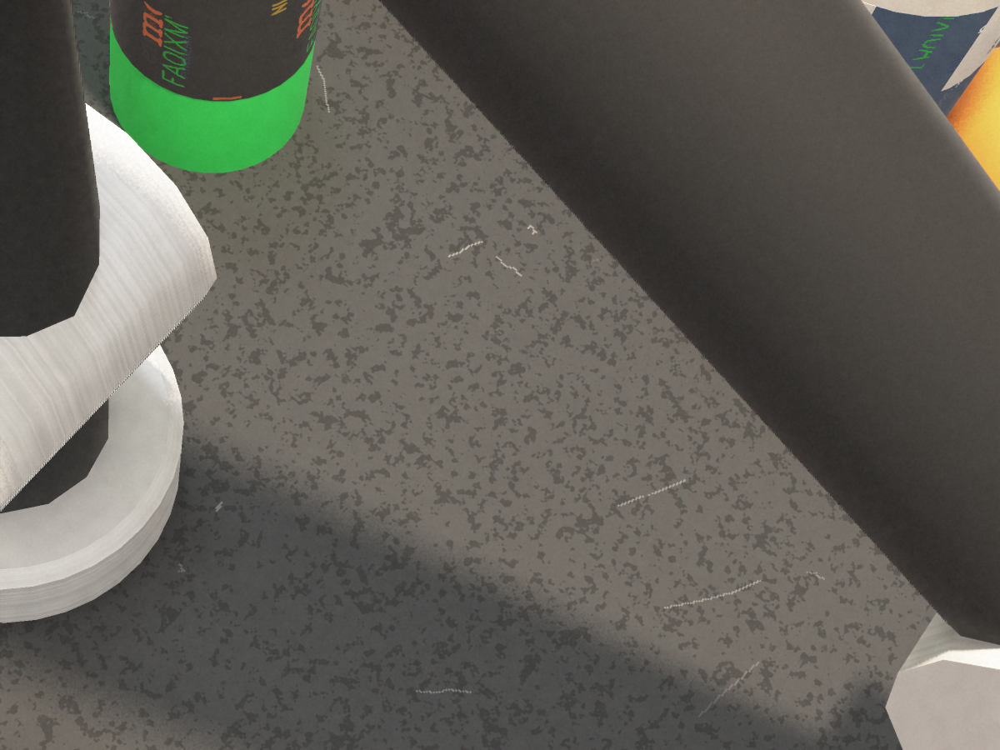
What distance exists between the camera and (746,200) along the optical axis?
11.19 inches

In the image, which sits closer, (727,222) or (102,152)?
(727,222)

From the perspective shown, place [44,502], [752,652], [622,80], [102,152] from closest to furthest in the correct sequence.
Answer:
[622,80] → [102,152] → [44,502] → [752,652]

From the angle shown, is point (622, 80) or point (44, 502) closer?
point (622, 80)

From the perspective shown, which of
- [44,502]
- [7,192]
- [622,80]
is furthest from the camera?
[44,502]

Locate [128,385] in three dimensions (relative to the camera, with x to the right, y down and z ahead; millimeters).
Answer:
(-99, 3, 530)

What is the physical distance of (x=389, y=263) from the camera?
1.968 feet

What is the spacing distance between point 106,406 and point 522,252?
15.9 centimetres

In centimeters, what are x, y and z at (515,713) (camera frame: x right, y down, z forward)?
(0.4, 9.3, 54.7)

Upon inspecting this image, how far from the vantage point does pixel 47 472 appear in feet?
1.619

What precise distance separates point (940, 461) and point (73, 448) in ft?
0.818

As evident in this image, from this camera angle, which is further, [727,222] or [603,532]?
[603,532]

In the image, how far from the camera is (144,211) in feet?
1.461

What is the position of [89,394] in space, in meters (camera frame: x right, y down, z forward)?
(-0.093, 0.004, 0.449)

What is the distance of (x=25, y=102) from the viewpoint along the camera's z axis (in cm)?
36.6

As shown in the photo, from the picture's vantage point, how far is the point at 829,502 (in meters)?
0.592

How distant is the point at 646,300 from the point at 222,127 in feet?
0.455

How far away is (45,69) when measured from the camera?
1.200ft

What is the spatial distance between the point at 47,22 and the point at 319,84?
0.267 m

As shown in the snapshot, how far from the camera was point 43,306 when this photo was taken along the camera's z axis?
1.390ft

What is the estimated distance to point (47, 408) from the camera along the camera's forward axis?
437 millimetres

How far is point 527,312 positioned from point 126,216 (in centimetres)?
18.4

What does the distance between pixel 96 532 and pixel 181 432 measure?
3.7cm
